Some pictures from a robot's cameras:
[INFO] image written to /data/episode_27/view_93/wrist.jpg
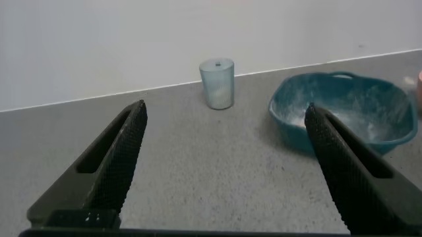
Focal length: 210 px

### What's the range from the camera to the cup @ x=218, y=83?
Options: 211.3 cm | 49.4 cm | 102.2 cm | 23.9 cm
49.4 cm

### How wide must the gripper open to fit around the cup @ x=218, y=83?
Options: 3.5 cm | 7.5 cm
7.5 cm

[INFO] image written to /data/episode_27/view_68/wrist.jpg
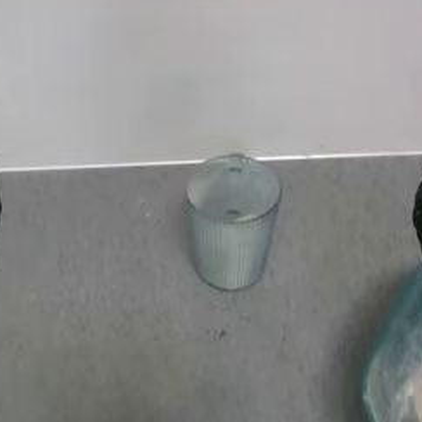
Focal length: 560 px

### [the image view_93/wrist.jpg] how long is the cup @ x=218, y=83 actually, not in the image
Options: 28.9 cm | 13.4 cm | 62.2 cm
13.4 cm

